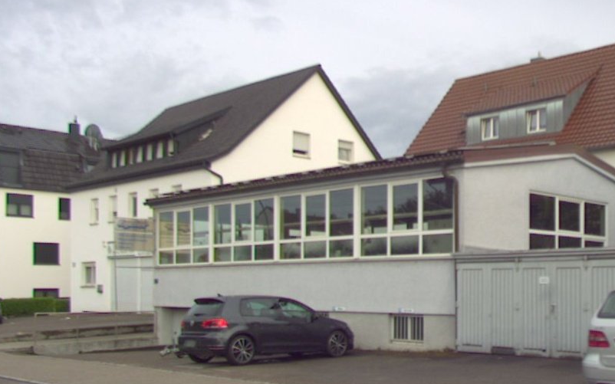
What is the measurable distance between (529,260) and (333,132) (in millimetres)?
25376

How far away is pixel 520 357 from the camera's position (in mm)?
14990

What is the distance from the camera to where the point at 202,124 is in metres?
40.6

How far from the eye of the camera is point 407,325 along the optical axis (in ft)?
59.5

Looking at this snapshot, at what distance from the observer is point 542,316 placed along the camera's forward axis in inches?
579

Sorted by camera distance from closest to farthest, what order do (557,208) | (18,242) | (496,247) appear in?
1. (496,247)
2. (557,208)
3. (18,242)

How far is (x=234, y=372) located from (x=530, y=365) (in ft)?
19.4

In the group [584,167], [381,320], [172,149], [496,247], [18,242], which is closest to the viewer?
[496,247]

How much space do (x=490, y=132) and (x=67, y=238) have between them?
3057cm

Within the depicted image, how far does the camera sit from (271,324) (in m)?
17.0

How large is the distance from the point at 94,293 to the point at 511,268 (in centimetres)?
3203

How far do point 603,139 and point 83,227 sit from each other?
2907 centimetres

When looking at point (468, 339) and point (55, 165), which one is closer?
point (468, 339)

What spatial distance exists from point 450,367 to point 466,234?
3.33 meters

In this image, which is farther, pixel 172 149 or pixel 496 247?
pixel 172 149

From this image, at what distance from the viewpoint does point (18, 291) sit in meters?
50.2

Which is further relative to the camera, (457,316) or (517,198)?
(517,198)

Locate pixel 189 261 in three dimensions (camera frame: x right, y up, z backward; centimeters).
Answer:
(-402, -244, -2828)

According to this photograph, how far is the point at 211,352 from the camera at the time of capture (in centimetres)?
1609

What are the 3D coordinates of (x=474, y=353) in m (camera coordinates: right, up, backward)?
(3.57, -3.37, -16.00)

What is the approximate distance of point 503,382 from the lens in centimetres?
1201

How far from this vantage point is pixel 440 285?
1728cm

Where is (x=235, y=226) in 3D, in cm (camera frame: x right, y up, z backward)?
(-255, -129, -2989)
